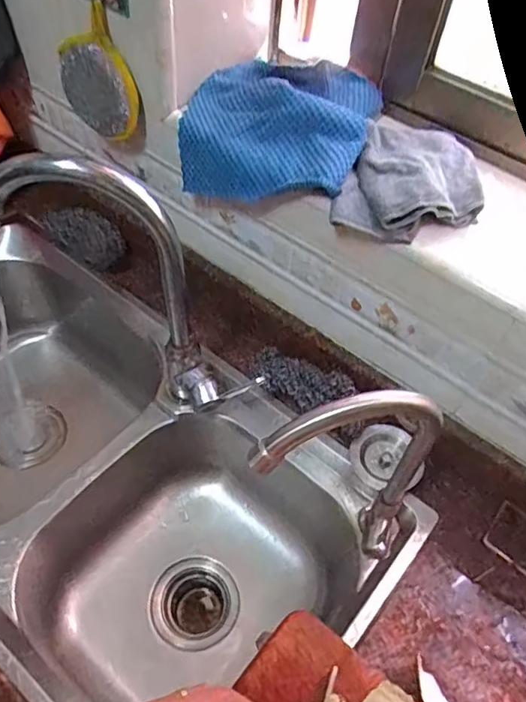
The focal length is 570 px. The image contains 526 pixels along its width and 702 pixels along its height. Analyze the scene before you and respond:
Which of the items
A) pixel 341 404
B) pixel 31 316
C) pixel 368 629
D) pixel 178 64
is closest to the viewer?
pixel 341 404

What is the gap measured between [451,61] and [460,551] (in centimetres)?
52.2

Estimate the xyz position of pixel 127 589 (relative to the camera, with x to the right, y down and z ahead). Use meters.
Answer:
(-0.172, 0.302, 0.711)

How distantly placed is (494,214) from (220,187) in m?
0.295

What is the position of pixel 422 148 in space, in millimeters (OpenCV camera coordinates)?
(164, -208, 587)

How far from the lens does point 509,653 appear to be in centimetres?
54.9

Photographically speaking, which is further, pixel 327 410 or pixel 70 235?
pixel 70 235

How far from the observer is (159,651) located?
0.685 m

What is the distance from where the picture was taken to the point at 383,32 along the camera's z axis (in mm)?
655

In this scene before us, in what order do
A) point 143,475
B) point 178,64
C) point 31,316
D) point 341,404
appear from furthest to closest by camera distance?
point 31,316
point 143,475
point 178,64
point 341,404

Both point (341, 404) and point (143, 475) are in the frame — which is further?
point (143, 475)

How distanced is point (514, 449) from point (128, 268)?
55.2cm

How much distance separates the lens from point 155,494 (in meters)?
0.760

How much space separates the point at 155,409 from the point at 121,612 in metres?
0.254

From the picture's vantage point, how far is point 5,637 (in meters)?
0.525

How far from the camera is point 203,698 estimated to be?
391mm

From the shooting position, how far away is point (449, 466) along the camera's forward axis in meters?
0.636

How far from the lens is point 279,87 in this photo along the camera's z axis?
0.595 m

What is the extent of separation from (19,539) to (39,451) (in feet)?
0.823

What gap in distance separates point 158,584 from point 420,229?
1.751ft

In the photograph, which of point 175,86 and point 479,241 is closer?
point 479,241

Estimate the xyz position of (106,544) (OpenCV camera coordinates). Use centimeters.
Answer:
(-20.3, 25.1, 72.8)

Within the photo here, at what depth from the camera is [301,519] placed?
750 mm
